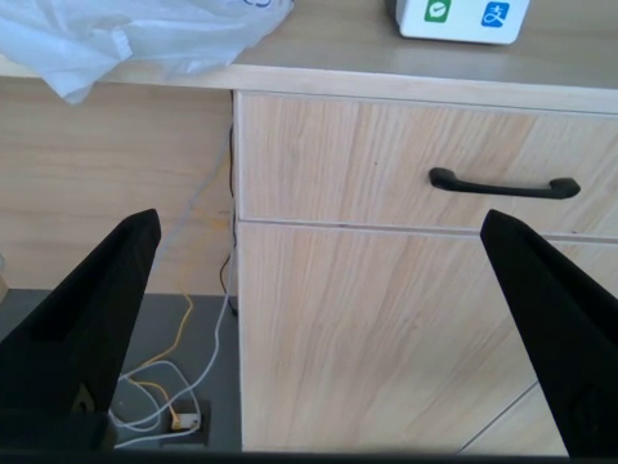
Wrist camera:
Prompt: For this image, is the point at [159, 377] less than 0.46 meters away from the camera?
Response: no

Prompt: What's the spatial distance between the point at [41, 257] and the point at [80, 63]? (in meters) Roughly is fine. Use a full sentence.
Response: The actual distance between the point at [41, 257] and the point at [80, 63] is close to 1.09 meters.

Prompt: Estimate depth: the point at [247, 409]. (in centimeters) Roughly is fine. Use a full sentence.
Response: The point at [247, 409] has a depth from the camera of 69 centimeters.

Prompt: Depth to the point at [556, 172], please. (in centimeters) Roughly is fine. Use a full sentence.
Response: Seen from the camera, the point at [556, 172] lies at a depth of 36 centimeters.

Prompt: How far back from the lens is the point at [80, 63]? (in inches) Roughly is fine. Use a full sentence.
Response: The depth of the point at [80, 63] is 9 inches.

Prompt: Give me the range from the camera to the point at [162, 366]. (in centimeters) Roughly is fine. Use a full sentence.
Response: From the viewpoint of this photo, the point at [162, 366] is 110 centimeters away.

